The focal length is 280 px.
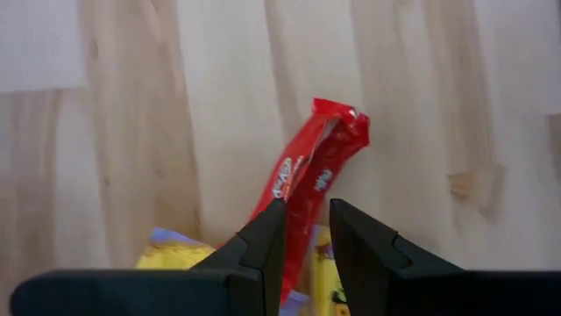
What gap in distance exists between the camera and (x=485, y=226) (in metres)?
0.163

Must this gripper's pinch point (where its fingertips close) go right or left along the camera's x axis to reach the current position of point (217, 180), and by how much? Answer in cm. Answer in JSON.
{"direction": "left", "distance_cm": 4.2}

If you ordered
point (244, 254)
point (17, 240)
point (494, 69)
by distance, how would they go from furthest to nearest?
point (494, 69) → point (17, 240) → point (244, 254)

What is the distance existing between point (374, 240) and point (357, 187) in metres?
0.080

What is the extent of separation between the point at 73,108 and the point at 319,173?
0.114 metres

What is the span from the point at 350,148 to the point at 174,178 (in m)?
0.082

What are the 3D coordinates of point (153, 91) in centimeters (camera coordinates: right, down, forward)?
(-6.1, -3.2, 13.3)

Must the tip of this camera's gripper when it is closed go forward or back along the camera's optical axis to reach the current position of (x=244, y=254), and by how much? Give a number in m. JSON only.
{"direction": "back", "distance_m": 0.045}

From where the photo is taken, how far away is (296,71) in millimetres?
146

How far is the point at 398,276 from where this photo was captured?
0.183 feet

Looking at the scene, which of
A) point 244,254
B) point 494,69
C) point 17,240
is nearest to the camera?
point 244,254

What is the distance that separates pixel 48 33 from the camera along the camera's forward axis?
0.126 metres

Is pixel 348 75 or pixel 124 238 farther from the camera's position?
pixel 348 75

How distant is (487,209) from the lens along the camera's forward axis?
0.164 metres

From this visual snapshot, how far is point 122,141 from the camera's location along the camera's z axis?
0.426ft

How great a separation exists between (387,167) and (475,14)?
0.107 m

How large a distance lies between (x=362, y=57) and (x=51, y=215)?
0.168 metres

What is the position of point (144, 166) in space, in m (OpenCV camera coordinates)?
(-0.064, 0.003, 0.131)

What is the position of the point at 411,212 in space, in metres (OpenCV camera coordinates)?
(0.071, 0.029, 0.155)

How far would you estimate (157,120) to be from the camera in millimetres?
133

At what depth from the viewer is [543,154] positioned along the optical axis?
17.2cm

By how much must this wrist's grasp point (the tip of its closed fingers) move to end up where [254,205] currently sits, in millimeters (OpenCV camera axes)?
(-24, 3, 30)

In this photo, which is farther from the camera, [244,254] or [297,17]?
[297,17]

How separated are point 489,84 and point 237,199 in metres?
0.160

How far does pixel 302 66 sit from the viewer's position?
146 mm

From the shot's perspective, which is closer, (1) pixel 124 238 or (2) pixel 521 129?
(1) pixel 124 238

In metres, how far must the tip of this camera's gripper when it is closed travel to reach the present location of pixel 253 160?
0.044
